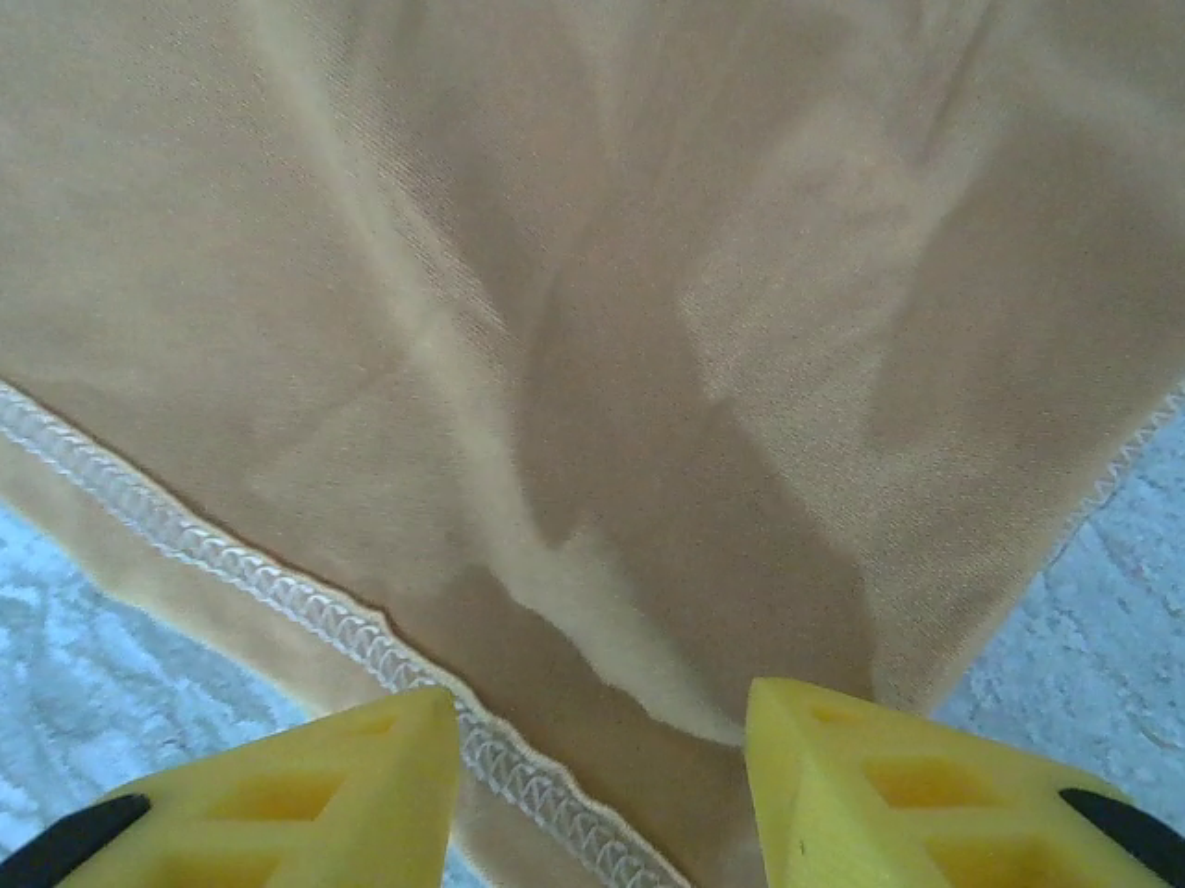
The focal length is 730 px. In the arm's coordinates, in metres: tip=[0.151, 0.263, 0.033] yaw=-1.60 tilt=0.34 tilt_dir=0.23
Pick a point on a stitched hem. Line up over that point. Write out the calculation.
Stitched hem: at (524, 777)
Where the gripper would land: (613, 657)
Error right in the image ≈ -0.015 m
Error up in the image ≈ -0.021 m
Image right, in the arm's axes = (cos(yaw), sin(yaw)) = (cos(-1.60), sin(-1.60)) = (-0.029, -1.000)
Image up, in the arm's axes = (-sin(yaw), cos(yaw)) = (1.000, -0.029)
Move = error right × image right + error up × image up = -0.015 × (-0.029, -1.000) + (-0.021) × (1.000, -0.029) = (-0.021, 0.016) m
Target = tip + move = (0.151, 0.263) + (-0.021, 0.016) = (0.130, 0.279) m
Distance to move = √((-0.021)² + 0.016²) = 0.026 m
Lined up already (within 0.02 m)? 0.026 ≥ 0.02, so no
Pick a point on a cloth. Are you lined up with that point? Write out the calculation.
Cloth: at (652, 352)
Where the gripper would land: (613, 657)
Error right in the image ≈ 0.007 m
Error up in the image ≈ 0.047 m
Image right, in the arm's axes = (cos(yaw), sin(yaw)) = (cos(-1.60), sin(-1.60)) = (-0.029, -1.000)
Image up, in the arm's axes = (-sin(yaw), cos(yaw)) = (1.000, -0.029)
Move = error right × image right + error up × image up = 0.007 × (-0.029, -1.000) + 0.047 × (1.000, -0.029) = (0.047, -0.008) m
Target = tip + move = (0.151, 0.263) + (0.047, -0.008) = (0.198, 0.255) m
Distance to move = √(0.047² + (-0.008)²) = 0.048 m
Lined up (within 0.02 m)? 0.048 ≥ 0.02, so no
